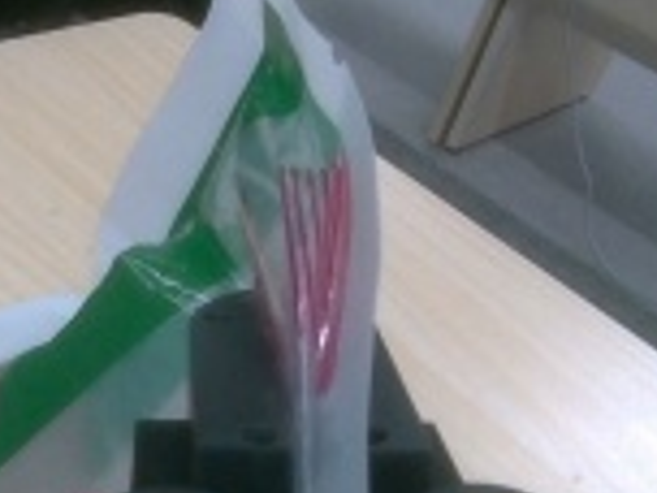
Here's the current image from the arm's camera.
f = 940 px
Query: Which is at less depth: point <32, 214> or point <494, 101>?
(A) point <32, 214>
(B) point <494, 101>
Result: (A)
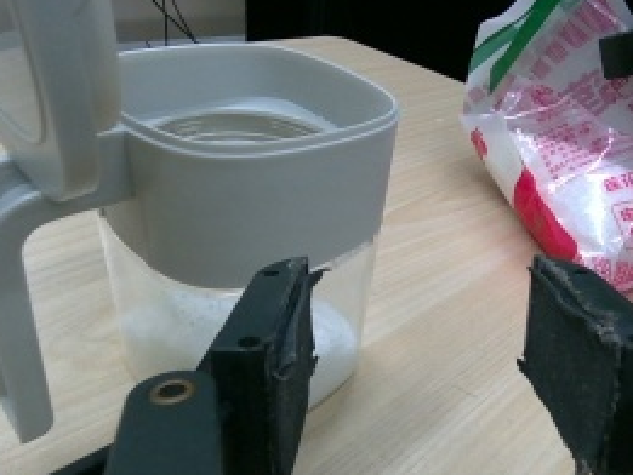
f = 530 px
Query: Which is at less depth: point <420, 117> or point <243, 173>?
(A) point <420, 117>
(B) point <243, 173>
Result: (B)
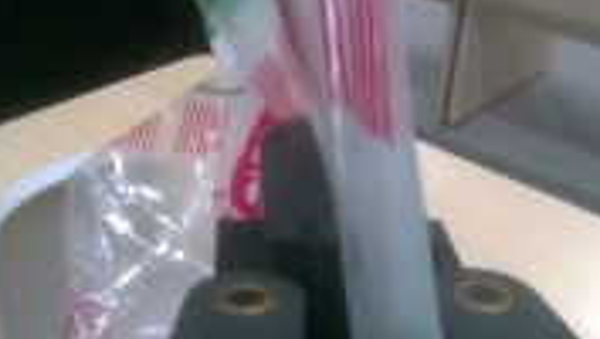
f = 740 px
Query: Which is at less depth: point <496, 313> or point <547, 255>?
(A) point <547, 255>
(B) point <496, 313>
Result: (B)
